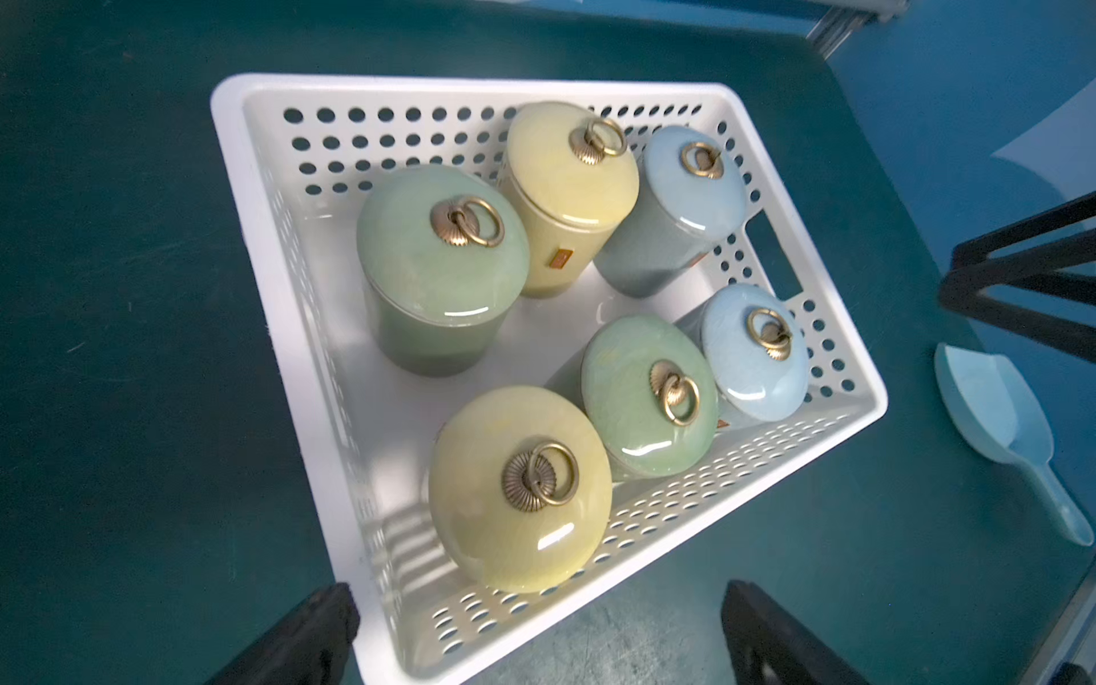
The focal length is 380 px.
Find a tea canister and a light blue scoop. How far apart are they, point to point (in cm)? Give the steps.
Tea canister: pixel (443, 246), depth ≈ 17.0 cm
Light blue scoop: pixel (991, 403), depth ≈ 43.4 cm
Gap in the image plane ≈ 55.9 cm
Depth gap = 43.4 − 17.0 = 26.4 cm
Distance = √(gap in the image plane² + depth gap²) = √(55.9² + 26.4²) = 61.8 cm
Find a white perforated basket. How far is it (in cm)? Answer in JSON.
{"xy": [314, 136], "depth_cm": 19.9}
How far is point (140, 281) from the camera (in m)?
0.20
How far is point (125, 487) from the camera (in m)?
0.18
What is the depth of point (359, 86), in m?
0.19
